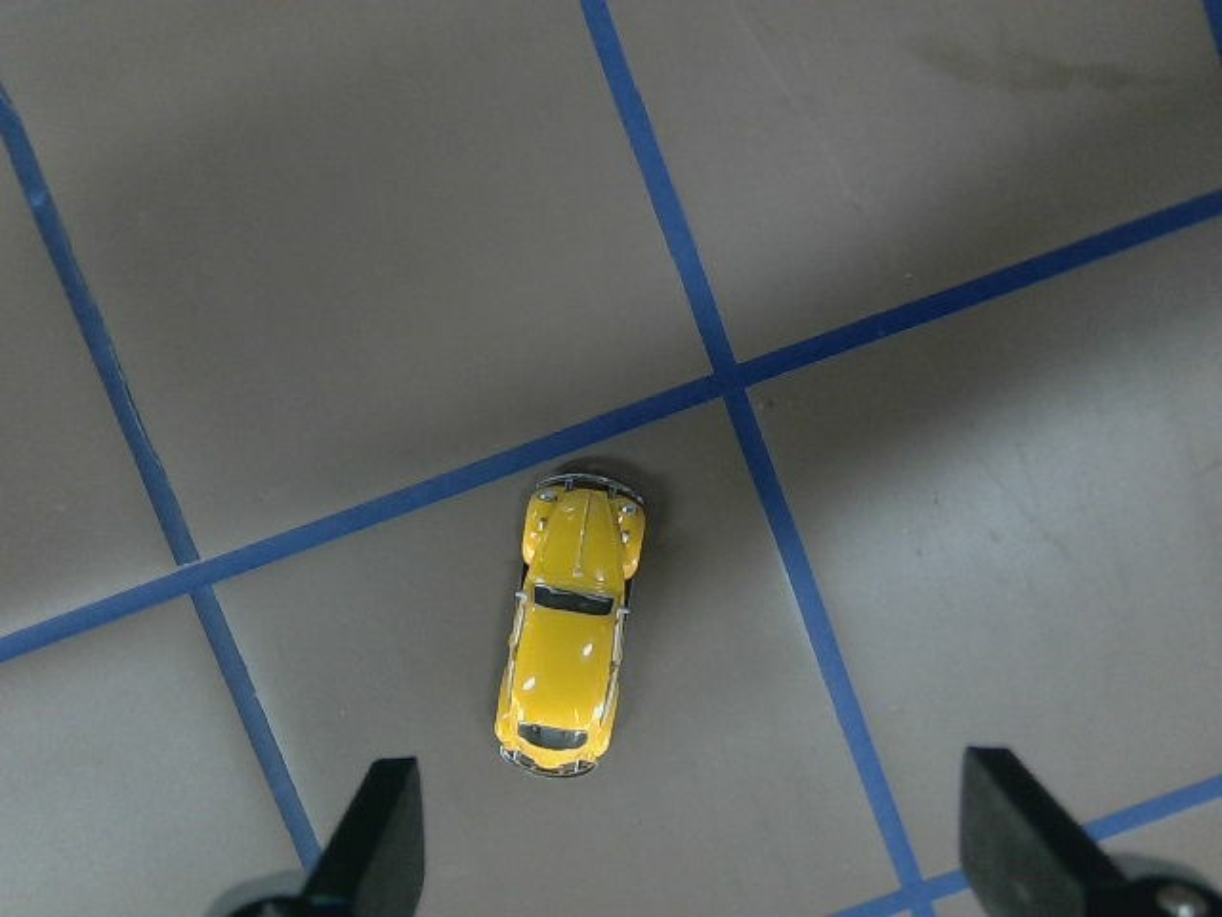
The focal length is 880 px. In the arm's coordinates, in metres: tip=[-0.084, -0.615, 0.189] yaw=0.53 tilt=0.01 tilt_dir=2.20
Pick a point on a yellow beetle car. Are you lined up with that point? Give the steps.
Yellow beetle car: at (583, 533)
Where the gripper would land: (648, 560)
Offset right in the picture ≈ -0.025 m
Offset up in the picture ≈ 0.015 m
Picture right, in the arm's axes = (cos(yaw), sin(yaw)) = (cos(0.53), sin(0.53)) = (0.863, 0.506)
Picture up, in the arm's axes = (-sin(yaw), cos(yaw)) = (-0.506, 0.863)
Move = offset right · picture right + offset up · picture up = -0.025 · (0.863, 0.506) + 0.015 · (-0.506, 0.863) = (-0.029, 0.000) m
New position = tip + move = (-0.084, -0.615) + (-0.029, 0.000) = (-0.113, -0.615) m
Length of the move = √((-0.029)² + 0.000²) = 0.029 m
Lined up (within 0.02 m)? 0.029 ≥ 0.02, so no
